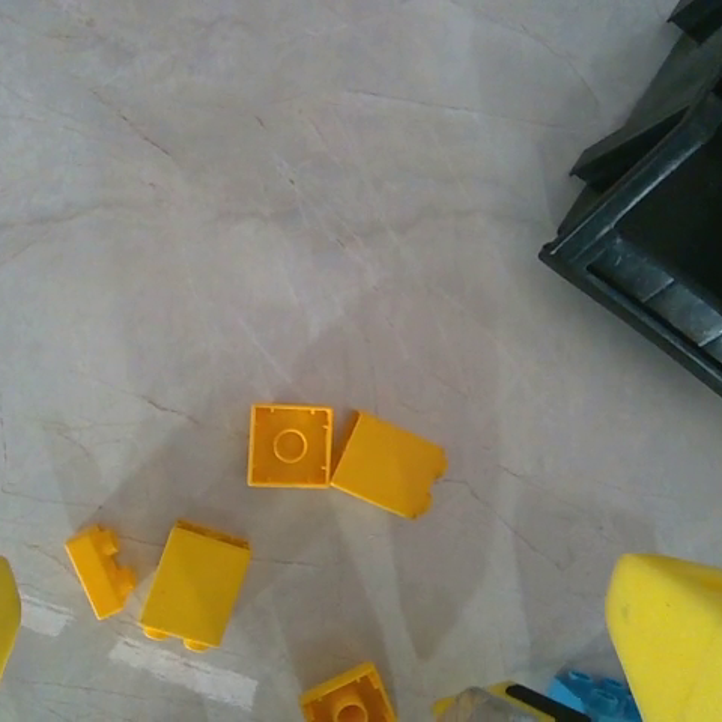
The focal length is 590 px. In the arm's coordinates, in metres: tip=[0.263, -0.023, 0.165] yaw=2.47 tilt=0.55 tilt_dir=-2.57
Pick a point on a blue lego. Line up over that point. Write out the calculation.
Blue lego: at (605, 698)
Going straight down, the gripper lands at: (239, 473)
Gap right in the picture ≈ 0.146 m
Gap up in the picture ≈ -0.094 m
Picture right, in the arm's axes = (cos(yaw), sin(yaw)) = (cos(2.47), sin(2.47)) = (-0.783, 0.622)
Picture up, in the arm's axes = (-sin(yaw), cos(yaw)) = (-0.622, -0.783)
Move = gap right × picture right + gap up × picture up = 0.146 × (-0.783, 0.622) + (-0.094) × (-0.622, -0.783) = (-0.056, 0.164) m
Goal = tip + move = (0.263, -0.023) + (-0.056, 0.164) = (0.207, 0.141) m
Distance to move = √((-0.056)² + 0.164²) = 0.173 m
Lined up before the move (within 0.02 m)? 0.173 ≥ 0.02, so no
